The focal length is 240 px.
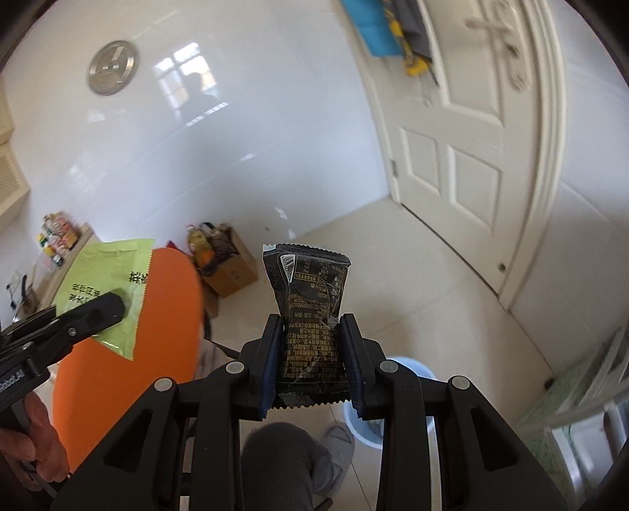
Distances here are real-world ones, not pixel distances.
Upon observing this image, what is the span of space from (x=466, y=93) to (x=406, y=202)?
2.778 feet

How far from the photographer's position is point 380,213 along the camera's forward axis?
1384mm

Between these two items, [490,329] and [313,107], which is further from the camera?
[313,107]

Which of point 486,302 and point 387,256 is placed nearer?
point 486,302

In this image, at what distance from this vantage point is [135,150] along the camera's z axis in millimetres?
860

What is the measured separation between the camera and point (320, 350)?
10.2cm

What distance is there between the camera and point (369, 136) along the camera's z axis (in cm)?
118.6

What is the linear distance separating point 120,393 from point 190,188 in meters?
1.069

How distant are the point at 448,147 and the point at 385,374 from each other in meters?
0.930

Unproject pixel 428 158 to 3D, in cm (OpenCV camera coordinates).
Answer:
(51.4, -43.2, 87.9)

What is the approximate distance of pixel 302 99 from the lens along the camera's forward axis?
0.976 meters

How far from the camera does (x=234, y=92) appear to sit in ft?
2.846

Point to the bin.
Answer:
(361, 429)

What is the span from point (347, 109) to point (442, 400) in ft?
4.248

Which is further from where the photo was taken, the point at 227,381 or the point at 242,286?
the point at 242,286

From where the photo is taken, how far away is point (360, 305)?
1.019 metres

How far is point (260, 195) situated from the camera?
123.3 cm

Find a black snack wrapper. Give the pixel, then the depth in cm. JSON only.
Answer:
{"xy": [311, 307], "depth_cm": 11.4}

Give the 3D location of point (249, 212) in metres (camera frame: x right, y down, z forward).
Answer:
(-0.319, -0.256, 1.273)
